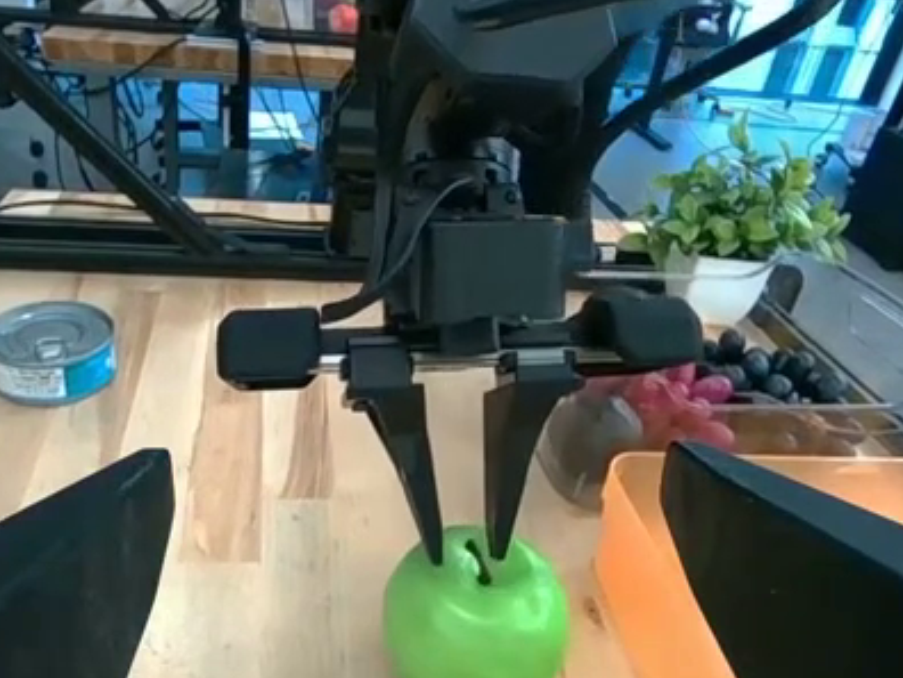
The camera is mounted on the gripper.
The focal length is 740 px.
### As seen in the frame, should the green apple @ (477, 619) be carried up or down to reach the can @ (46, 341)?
Up.

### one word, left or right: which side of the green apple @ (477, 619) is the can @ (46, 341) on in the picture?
Left.

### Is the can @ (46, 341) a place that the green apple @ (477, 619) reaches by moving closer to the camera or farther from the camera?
Farther.

